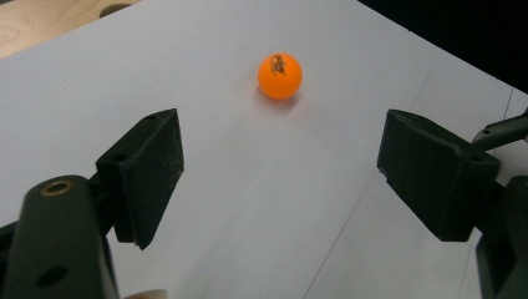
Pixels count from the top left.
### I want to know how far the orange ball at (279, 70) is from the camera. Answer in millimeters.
227 millimeters

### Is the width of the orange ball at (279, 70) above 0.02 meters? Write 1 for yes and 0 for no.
1

